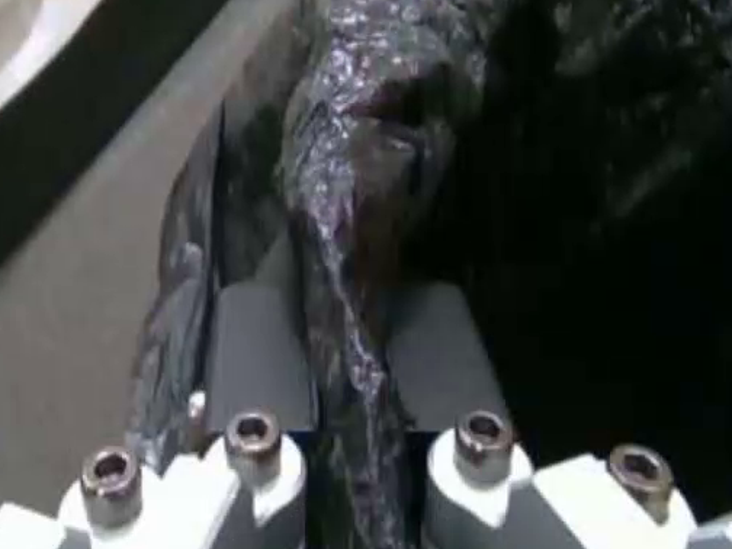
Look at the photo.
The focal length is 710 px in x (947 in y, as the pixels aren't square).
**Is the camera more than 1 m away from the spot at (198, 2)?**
No.

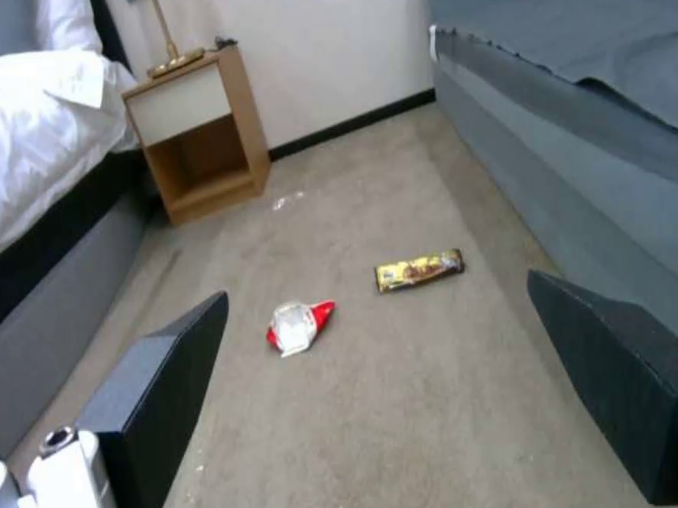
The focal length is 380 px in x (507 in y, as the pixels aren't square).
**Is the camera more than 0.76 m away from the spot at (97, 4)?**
Yes.

